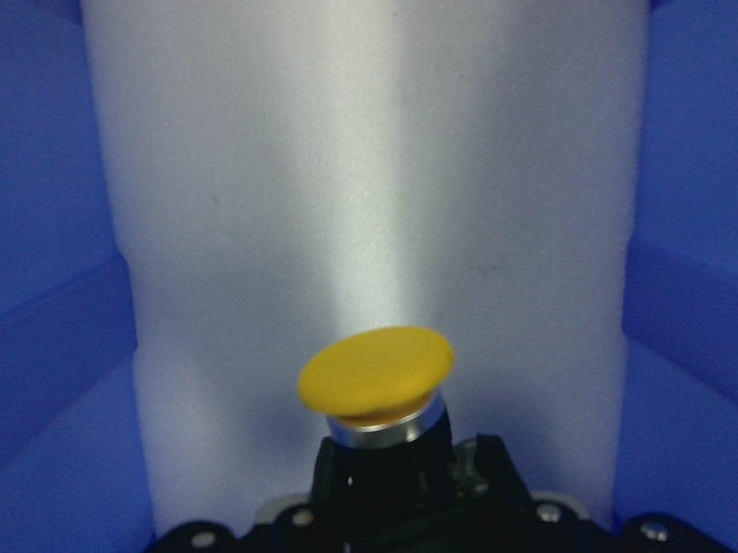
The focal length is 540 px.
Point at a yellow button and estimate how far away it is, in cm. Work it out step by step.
Position in the image: (373, 377)
Edges: (299, 391), (453, 362)
Span in pixels = sqrt((453 - 299)^2 + (391 - 362)^2) = 157 px
Actual span ≈ 4.2 cm
Depth = focal length * actual span / span in pixels = 540 * 4.2 / 157 = 14.4 cm
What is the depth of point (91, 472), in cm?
15.8
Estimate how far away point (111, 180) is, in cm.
17.2
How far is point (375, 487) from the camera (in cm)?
13.0
